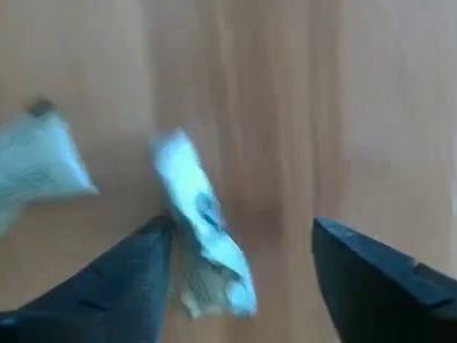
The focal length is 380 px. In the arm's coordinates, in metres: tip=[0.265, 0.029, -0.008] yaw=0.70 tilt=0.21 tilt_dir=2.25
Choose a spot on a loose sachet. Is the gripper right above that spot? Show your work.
Loose sachet: at (202, 240)
Where the gripper would land: (245, 226)
Gap right in the picture ≈ -0.013 m
Gap up in the picture ≈ 0.000 m
Picture right, in the arm's axes = (cos(yaw), sin(yaw)) = (cos(0.70), sin(0.70)) = (0.765, 0.644)
Picture up, in the arm's axes = (-sin(yaw), cos(yaw)) = (-0.644, 0.765)
Move = gap right * picture right + gap up * picture up = -0.013 * (0.765, 0.644) + 0.000 * (-0.644, 0.765) = (-0.010, -0.008) m
New position = tip + move = (0.265, 0.029) + (-0.010, -0.008) = (0.255, 0.021) m
Length of the move = sqrt((-0.010)^2 + (-0.008)^2) = 0.013 m
Lined up (within 0.02 m)? 0.013 < 0.02, so yes
